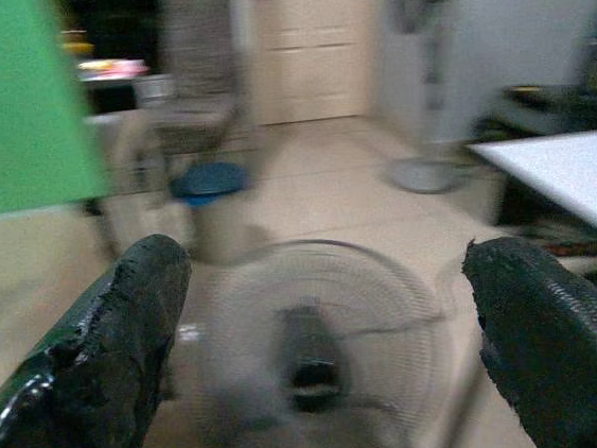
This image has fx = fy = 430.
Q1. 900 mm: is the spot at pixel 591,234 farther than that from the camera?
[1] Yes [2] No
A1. [2]

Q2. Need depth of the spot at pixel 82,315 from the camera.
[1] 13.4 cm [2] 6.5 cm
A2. [2]

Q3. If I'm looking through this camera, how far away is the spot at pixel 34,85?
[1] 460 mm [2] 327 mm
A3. [1]

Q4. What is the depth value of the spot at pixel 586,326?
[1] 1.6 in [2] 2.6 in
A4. [2]

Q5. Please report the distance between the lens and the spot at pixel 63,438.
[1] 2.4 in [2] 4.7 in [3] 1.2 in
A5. [1]

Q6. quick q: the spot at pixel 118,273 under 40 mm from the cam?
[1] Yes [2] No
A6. [2]

